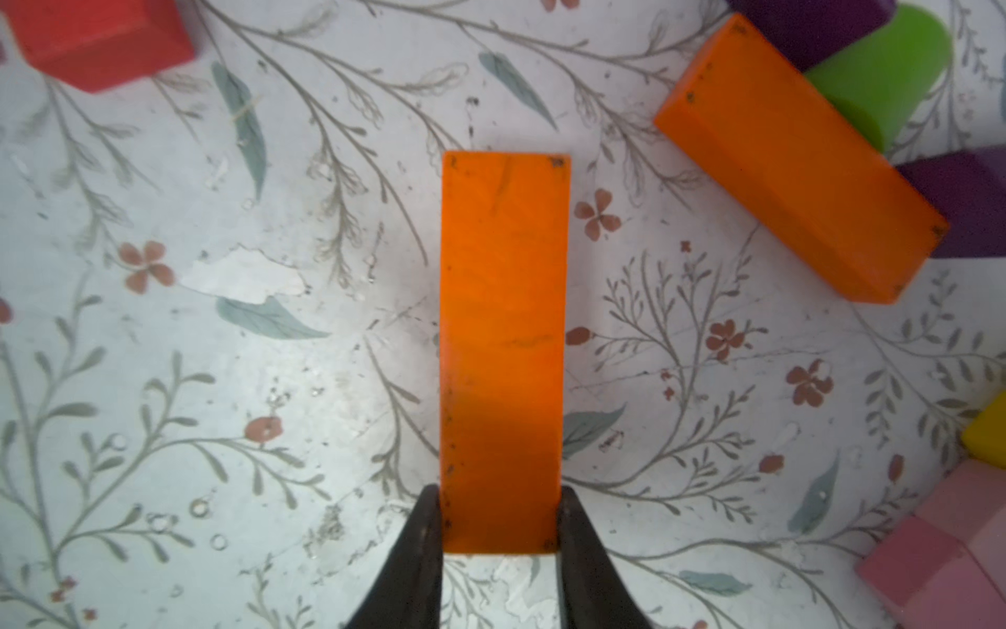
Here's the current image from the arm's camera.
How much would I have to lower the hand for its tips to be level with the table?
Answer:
2.0 cm
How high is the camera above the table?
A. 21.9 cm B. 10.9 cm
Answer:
B. 10.9 cm
